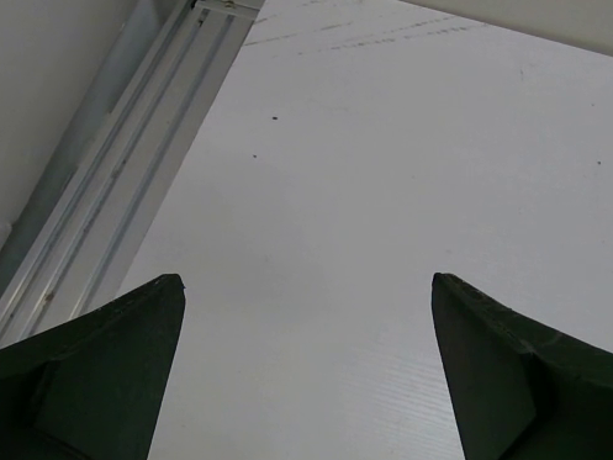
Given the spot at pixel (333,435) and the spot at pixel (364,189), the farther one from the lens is the spot at pixel (364,189).
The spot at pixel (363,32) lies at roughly 52.0 centimetres from the camera.
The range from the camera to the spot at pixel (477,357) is 10.2 centimetres.
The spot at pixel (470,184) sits 43.9 centimetres from the camera.
